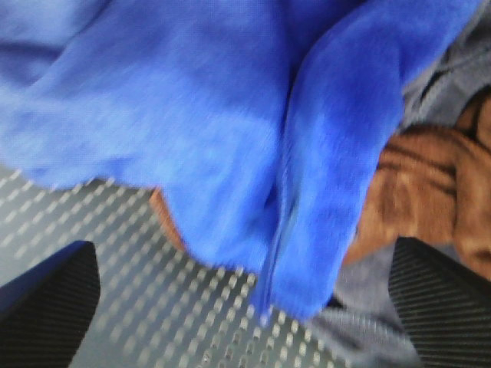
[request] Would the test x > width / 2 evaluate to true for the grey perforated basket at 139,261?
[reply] No.
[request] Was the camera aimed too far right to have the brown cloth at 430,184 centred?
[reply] No.
